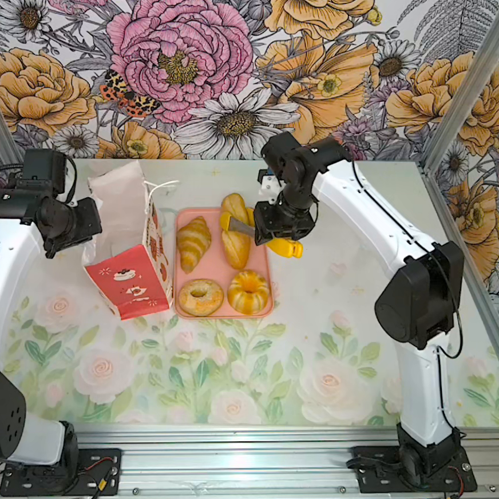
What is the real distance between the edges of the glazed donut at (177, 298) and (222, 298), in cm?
9.7
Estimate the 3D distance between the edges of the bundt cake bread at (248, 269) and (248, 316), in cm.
10.0
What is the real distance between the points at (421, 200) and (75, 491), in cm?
104.4
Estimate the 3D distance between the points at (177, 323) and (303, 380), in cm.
27.9
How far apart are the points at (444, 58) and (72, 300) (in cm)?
103.0
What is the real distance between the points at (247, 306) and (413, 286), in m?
0.46
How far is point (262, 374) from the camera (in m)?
0.87
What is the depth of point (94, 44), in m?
1.00
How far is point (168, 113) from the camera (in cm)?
114.6
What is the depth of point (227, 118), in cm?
116.2
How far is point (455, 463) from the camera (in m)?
0.76
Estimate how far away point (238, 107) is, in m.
1.13
